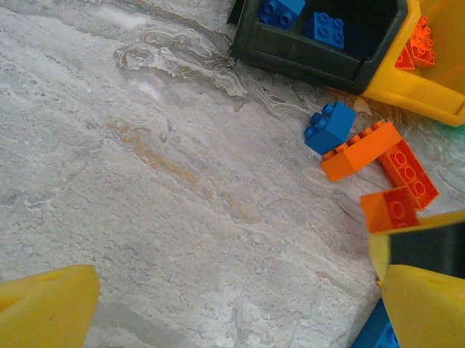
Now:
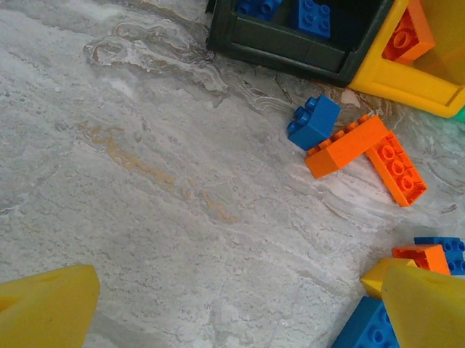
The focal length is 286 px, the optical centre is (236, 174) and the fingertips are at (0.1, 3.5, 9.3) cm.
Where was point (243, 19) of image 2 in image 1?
[265, 28]
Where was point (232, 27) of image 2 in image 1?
[255, 35]
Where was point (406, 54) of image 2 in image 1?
[417, 65]
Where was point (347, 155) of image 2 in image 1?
[363, 159]
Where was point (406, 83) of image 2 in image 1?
[417, 91]
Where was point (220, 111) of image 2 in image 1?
[241, 115]
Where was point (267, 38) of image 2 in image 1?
[287, 47]
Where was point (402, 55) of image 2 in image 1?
[413, 66]
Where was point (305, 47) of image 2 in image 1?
[322, 56]
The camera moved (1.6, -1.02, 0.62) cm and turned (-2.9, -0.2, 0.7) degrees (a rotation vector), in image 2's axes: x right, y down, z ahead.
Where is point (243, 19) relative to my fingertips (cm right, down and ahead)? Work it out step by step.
Same point in image 1: (265, 28)
Lens distortion: small
Without the rotation = (265, 28) rotated by (2.9, 0.2, -0.7) degrees = (265, 9)
Shift in x = 265 − 243 = 22 px
Pixels from centre = 265 − 236 = 29 px
Depth = (focal length × move right − pixels from centre × move ahead) ÷ shift = (286 × 1.6 − 29 × 0.62) ÷ 22 = (457.6 − 17.98) ÷ 22 = 439.62 ÷ 22 = 20.0 cm
Right of the camera ≈ 0.5 cm
Down from the camera ≈ -11.0 cm
Offset = (right, down, depth) − fingertips = (0.5, -11.0, 20.0) − (0.1, 3.5, 9.3) = (0.4, -14.5, 10.7) cm
Would the fingertips close on that exact spot? no
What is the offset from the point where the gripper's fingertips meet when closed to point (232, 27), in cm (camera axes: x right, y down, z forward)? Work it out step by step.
Same point in image 1: (255, 35)
Lens distortion: small
Without the rotation = (255, 35) rotated by (2.9, 0.2, -0.7) degrees = (255, 16)
Shift in x = 255 − 232 = 23 px
Pixels from centre = 255 − 236 = 19 px
Depth = (focal length × move right − pixels from centre × move ahead) ÷ shift = (286 × 1.6 − 19 × 0.62) ÷ 23 = (457.6 − 11.78) ÷ 23 = 445.82 ÷ 23 = 19.4 cm
Right of the camera = (x − centre x) × depth ÷ focal length = (232 − 236) × 19.4 ÷ 286 = -0.3 cm
Down from the camera = (y − centre y) × depth ÷ focal length = (27 − 174) × 19.4 ÷ 286 = -10.0 cm
Offset = (right, down, depth) − fingertips = (-0.3, -10.0, 19.4) − (0.1, 3.5, 9.3) = (-0.4, -13.5, 10.1) cm
Would the fingertips close on that exact spot? no
